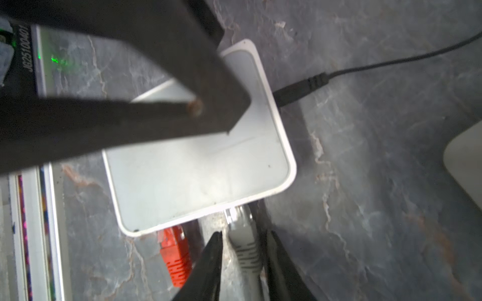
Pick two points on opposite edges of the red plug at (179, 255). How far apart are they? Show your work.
Actual size ≈ 1.4 cm
Edge pixels: (164, 260), (188, 253)
Size in the image = √((188 − 164)² + (260 − 253)²) = 25 px
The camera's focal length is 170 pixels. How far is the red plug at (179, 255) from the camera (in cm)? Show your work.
Distance from the camera = focal length × actual size ÷ size in the image = 170 × 1.4 ÷ 25 = 9.5 cm
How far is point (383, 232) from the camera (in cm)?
8.4
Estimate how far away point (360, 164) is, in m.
0.088
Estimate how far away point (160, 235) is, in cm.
9.9
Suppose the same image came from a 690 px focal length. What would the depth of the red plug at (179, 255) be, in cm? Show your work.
Distance from the camera = focal length × actual size ÷ size in the image = 690 × 1.4 ÷ 25 = 38.6 cm
